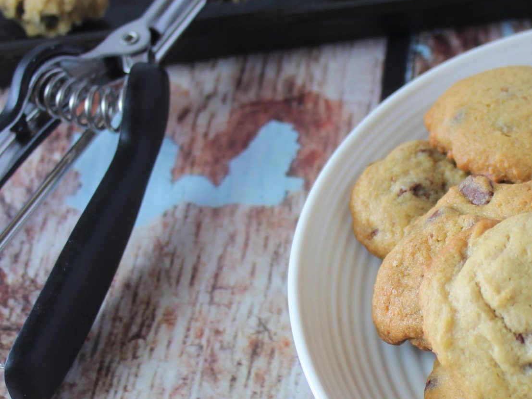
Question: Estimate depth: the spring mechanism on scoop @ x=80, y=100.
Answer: ~0.37 meters.

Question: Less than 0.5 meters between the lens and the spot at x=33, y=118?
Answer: Yes.

